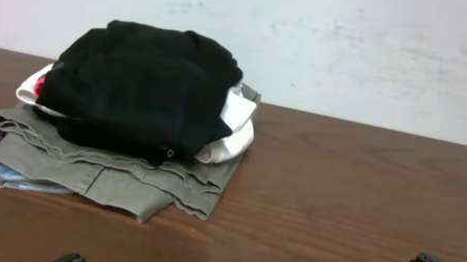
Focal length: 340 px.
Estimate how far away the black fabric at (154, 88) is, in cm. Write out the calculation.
Actual size ≈ 16.7 cm
Edge pixels: (48, 72), (225, 99)
Size in pixels = sqrt((225 - 48)^2 + (99 - 72)^2) = 179 px
Distance from the camera = focal length * actual size / size in pixels = 340 * 16.7 / 179 = 31.7 cm
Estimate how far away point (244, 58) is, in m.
0.585
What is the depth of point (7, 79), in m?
0.520
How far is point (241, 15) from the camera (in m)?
0.551
